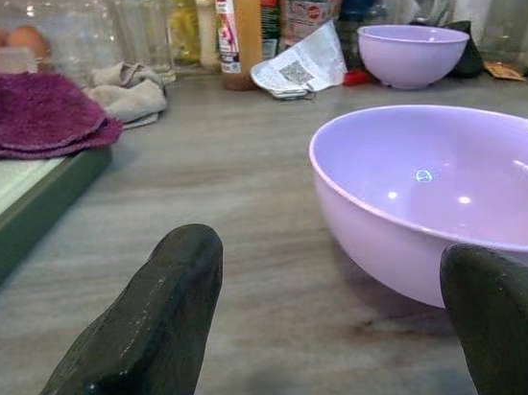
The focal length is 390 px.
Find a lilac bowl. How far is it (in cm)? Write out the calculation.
Position in the image: (409, 57)
Edges: (361, 57), (460, 57)
Span in pixels = 460 - 361 = 99 px
Physical span ≈ 12.0 cm
Distance from the camera = focal length · physical span / span in pixels = 390 · 12.0 / 99 = 47.3 cm
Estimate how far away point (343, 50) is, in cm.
52.3
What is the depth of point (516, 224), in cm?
20.8
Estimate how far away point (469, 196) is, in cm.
22.8
